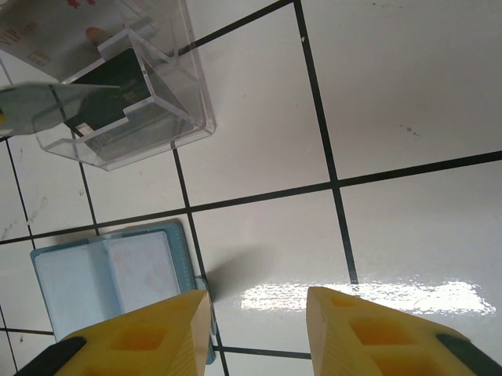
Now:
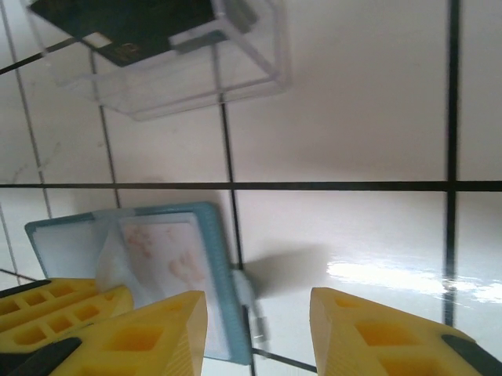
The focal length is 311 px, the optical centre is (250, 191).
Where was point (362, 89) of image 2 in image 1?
[264, 127]
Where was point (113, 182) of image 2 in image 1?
[94, 223]
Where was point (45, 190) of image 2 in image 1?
[33, 241]
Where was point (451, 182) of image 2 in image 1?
[334, 181]
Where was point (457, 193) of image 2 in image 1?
[340, 189]
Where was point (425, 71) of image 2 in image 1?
[300, 111]
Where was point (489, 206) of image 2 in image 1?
[357, 195]
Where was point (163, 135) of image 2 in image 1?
[131, 179]
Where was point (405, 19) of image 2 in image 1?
[282, 79]
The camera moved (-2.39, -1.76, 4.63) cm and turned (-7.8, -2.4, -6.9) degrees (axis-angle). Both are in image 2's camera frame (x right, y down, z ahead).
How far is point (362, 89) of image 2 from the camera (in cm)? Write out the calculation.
Same point in image 1: (264, 127)
Lens distortion: small
With the camera's turn undone = (264, 127) rotated by (7.8, 2.4, 6.9) degrees = (288, 84)
Parallax in x = 288 - 362 = -74 px
Pixels from centre = 288 - 250 = 38 px
Depth = (focal length * move right - pixels from centre * move ahead) / parallax = (311 * (-2.39) - 38 * 4.63) / (-74) = (-743.29 - 175.94) / (-74) = -919.23 / (-74) = 12.4 cm
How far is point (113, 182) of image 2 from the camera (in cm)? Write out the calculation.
Same point in image 1: (94, 223)
Lens distortion: small
With the camera's turn undone = (94, 223) rotated by (7.8, 2.4, 6.9) degrees = (110, 163)
Parallax in y = 163 - 182 = -19 px
Pixels from centre = 163 - 191 = -28 px
Depth = (focal length * move down - pixels from centre * move ahead) / parallax = (311 * (-1.76) - (-28) * 4.63) / (-19) = (-547.36 - (-129.64)) / (-19) = -417.72 / (-19) = 22.0 cm
